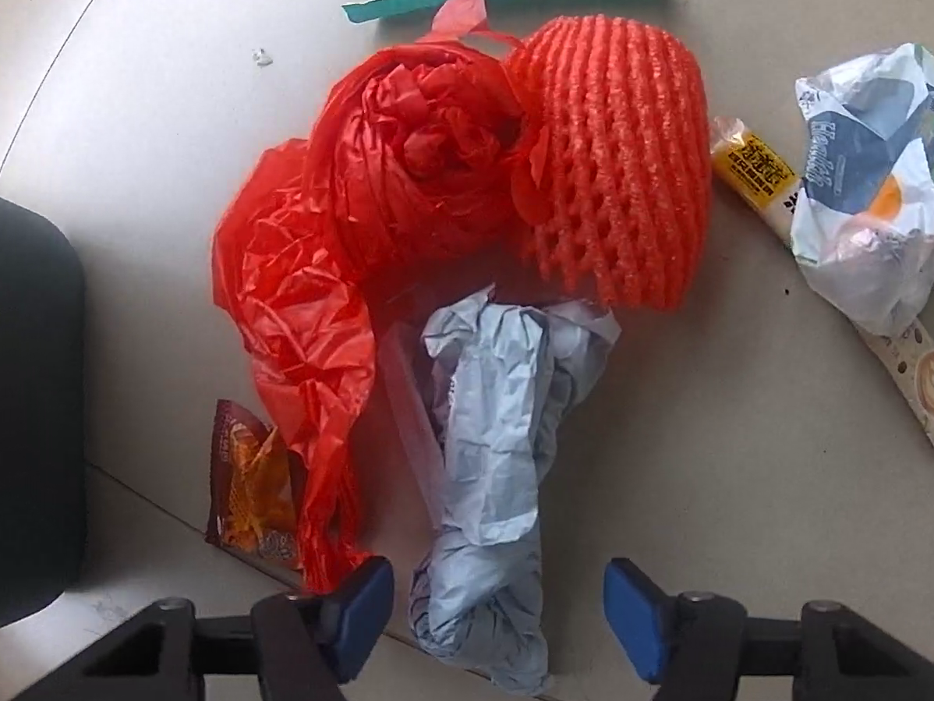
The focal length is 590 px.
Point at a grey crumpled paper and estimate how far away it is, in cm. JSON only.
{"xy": [500, 450], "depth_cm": 13.9}
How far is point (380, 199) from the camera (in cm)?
13.8
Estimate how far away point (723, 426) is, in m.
0.18
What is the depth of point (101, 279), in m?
0.21
